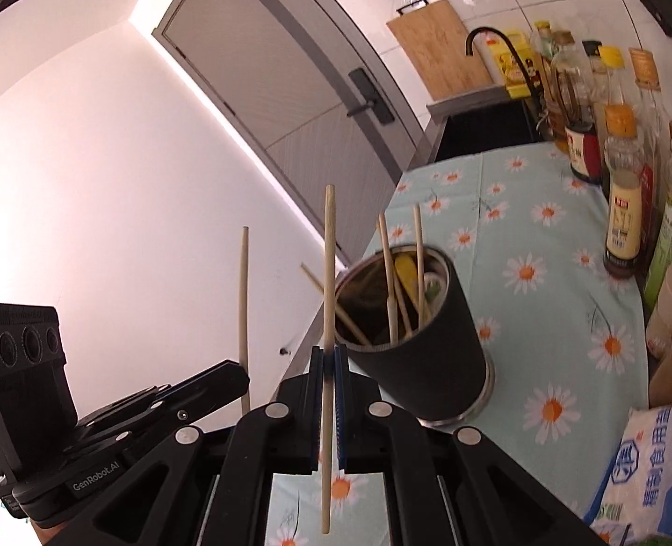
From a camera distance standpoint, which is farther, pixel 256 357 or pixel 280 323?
pixel 280 323

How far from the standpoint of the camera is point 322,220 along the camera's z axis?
1.812 metres

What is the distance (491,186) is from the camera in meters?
0.487

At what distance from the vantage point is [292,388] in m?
0.092

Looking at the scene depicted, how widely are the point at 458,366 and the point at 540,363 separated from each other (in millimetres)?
129

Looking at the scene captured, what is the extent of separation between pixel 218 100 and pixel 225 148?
0.298 m

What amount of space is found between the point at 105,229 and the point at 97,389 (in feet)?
2.512

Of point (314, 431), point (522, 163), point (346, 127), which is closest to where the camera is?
point (314, 431)

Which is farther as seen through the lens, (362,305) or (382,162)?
(382,162)

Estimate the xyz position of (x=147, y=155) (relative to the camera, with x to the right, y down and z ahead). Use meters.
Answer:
(-0.951, -0.611, 1.144)

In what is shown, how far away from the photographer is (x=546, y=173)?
1.360ft

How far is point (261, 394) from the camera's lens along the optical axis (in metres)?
1.580

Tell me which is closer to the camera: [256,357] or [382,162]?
[382,162]

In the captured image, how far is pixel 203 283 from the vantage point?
1379 millimetres

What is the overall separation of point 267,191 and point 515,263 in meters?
1.560

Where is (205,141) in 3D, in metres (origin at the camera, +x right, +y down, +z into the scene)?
(-0.720, -0.748, 1.372)

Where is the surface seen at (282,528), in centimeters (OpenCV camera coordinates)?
(-6.3, 31.3, 24.3)

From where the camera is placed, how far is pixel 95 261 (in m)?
0.978

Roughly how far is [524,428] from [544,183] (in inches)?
16.53

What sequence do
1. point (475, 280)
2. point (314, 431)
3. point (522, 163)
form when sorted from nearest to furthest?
1. point (314, 431)
2. point (475, 280)
3. point (522, 163)

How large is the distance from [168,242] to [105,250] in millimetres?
332

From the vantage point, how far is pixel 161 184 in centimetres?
121.1

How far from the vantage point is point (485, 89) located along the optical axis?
0.785 metres
